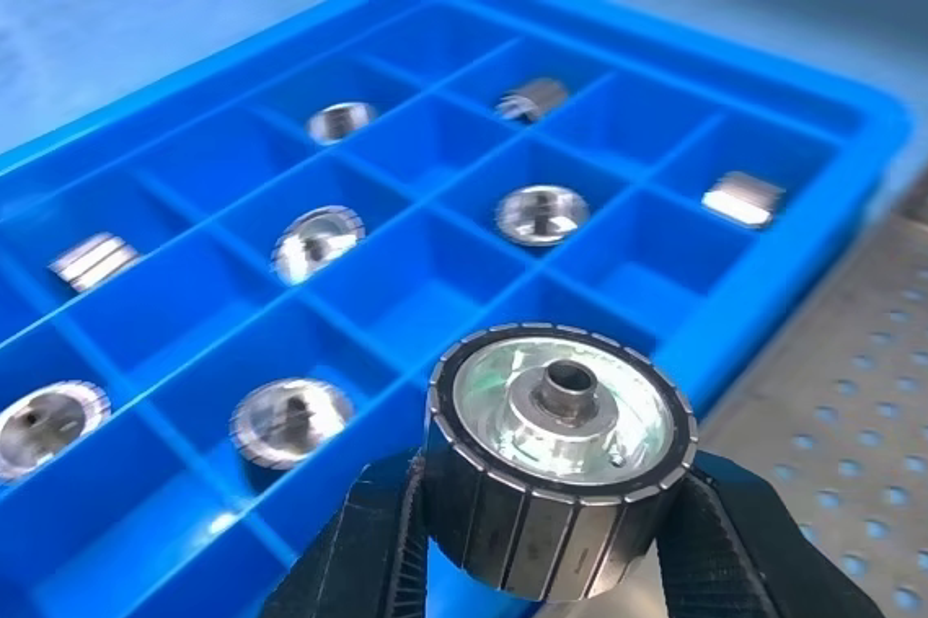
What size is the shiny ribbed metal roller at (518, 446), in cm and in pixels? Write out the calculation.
True span ≈ 3.3 cm
Edge pixels: (428, 402), (661, 516)
Apparent span = √((661 − 428)² + (516 − 402)²) = 259 px
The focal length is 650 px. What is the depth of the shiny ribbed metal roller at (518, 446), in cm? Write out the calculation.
Depth = focal length × true span ÷ apparent span = 650 × 3.3 ÷ 259 = 8.3 cm
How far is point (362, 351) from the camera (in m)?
0.20
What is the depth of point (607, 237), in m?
0.23
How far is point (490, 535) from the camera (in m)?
0.08
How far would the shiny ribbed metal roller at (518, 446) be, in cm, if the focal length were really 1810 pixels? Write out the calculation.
Depth = focal length × true span ÷ apparent span = 1810 × 3.3 ÷ 259 = 23.1 cm
